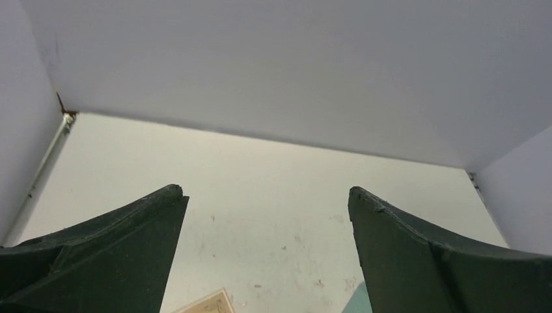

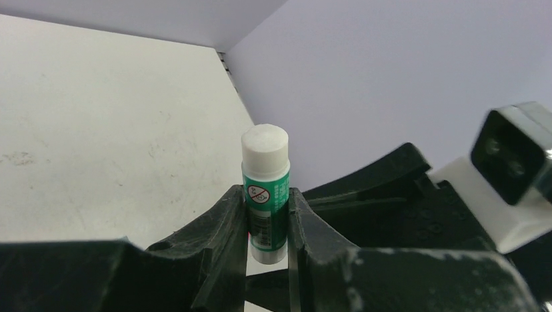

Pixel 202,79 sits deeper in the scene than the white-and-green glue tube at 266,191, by 572 mm.
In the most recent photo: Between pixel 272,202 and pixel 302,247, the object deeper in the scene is pixel 272,202.
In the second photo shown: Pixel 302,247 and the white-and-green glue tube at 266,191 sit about 43 mm from each other.
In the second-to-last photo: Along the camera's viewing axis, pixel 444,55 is 557 mm out.
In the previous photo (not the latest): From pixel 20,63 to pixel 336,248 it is 667 mm.
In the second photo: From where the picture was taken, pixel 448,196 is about 163 mm away.
